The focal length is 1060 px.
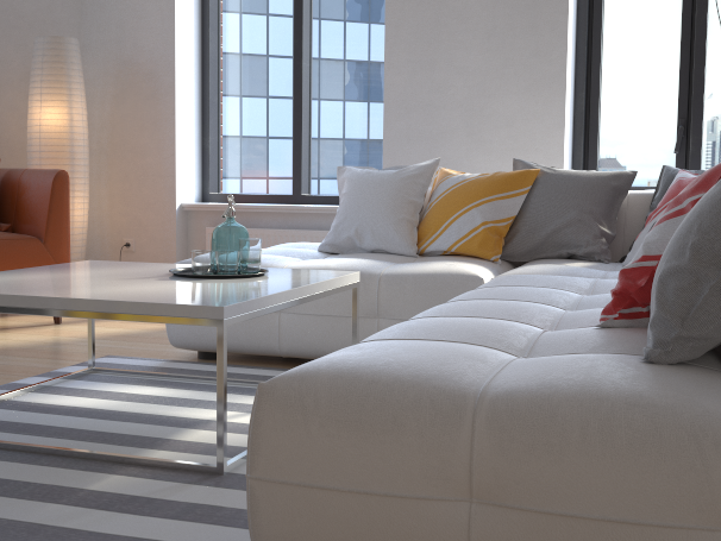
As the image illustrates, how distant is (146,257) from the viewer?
6.44 meters

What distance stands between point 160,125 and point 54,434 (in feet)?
11.7

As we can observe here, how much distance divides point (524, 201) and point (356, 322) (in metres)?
1.26

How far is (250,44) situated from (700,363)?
4.95m

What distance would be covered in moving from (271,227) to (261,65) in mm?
1065

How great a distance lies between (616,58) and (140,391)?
3.53 metres

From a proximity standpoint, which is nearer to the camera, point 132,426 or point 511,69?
point 132,426

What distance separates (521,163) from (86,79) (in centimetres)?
306

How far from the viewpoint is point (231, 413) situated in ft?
11.1

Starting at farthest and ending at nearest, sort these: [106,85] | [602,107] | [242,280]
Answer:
[106,85] > [602,107] > [242,280]

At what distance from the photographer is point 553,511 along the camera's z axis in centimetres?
172

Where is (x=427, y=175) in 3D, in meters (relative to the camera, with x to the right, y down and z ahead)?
(0.30, -0.43, 4.78)

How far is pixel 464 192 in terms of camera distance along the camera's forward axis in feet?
15.1

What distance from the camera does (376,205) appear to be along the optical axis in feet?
15.4

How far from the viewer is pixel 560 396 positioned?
5.78 feet

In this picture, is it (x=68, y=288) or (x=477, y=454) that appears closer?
(x=477, y=454)

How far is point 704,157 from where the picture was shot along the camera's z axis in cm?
583

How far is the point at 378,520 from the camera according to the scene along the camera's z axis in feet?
5.94

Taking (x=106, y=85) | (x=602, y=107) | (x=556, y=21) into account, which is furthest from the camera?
(x=106, y=85)

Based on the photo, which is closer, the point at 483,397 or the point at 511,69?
the point at 483,397

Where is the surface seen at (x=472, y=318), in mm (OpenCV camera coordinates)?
(281, 119, 2648)

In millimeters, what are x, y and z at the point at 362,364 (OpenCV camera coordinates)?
(3, 171, 1924)

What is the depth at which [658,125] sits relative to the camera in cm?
589
